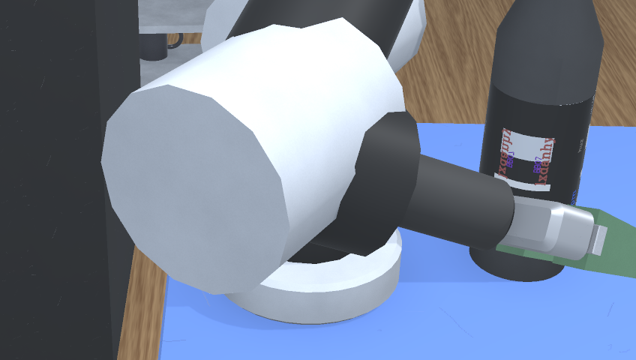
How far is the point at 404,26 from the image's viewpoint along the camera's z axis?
806mm

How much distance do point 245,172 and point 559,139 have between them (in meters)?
0.374

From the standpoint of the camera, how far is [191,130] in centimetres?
54.5

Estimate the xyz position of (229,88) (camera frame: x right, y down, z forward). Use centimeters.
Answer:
(-4.0, -4.1, 54.0)

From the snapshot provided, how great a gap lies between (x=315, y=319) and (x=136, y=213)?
0.932 ft

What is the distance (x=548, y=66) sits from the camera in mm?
822

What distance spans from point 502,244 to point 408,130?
144mm

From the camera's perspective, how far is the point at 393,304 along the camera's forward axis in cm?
87.8

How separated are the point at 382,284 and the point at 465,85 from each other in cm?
189.7

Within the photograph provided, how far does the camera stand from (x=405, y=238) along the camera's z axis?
95.8 centimetres

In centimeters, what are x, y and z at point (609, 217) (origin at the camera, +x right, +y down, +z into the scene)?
(16.0, 2.1, 65.4)

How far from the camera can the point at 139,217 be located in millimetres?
587

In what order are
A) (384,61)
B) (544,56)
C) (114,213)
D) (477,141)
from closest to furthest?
(384,61)
(544,56)
(477,141)
(114,213)

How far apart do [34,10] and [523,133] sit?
81.3cm

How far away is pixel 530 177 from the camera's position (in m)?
0.866

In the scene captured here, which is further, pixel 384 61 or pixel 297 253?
pixel 297 253

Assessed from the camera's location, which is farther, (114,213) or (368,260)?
(114,213)

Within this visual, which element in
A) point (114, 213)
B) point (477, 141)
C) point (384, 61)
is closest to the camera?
point (384, 61)

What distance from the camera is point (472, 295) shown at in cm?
89.1

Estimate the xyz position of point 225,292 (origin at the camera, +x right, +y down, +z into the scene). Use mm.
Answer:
(-45, 54, 578)

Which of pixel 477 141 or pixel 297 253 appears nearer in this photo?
pixel 297 253

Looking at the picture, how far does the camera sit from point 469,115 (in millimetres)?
2583

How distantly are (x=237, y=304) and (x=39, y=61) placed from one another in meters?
0.747
